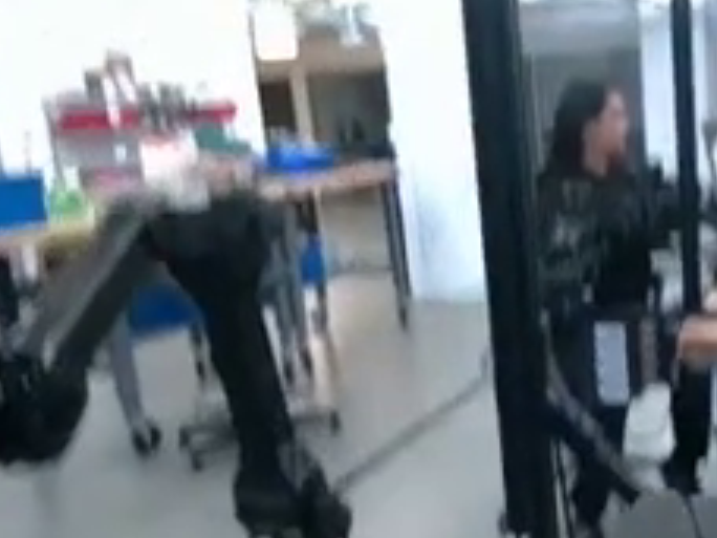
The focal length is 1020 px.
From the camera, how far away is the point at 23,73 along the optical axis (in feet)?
17.872

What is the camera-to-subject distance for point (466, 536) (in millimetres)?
3113

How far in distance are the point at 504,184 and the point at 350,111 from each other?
4957 mm

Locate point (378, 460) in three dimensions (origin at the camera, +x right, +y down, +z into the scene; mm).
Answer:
(86, 737, 3954)

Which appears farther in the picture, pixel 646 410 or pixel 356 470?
pixel 356 470

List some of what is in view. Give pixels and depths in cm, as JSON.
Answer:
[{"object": "person", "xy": [602, 234], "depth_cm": 229.2}]

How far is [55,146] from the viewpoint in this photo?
5.482 m

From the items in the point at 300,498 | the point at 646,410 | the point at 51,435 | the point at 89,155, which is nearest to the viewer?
the point at 51,435

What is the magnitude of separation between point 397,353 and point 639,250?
3.097 metres

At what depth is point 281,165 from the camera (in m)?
5.709

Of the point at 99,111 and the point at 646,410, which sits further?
the point at 99,111

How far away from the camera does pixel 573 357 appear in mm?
2241

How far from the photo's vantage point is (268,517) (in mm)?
943

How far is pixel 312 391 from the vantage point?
5.003 m

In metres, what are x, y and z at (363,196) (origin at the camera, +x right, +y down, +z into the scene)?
(0.055, -0.399, 5.941)

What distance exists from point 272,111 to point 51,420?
5.104 meters

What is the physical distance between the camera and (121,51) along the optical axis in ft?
18.319

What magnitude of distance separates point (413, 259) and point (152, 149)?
4.717ft
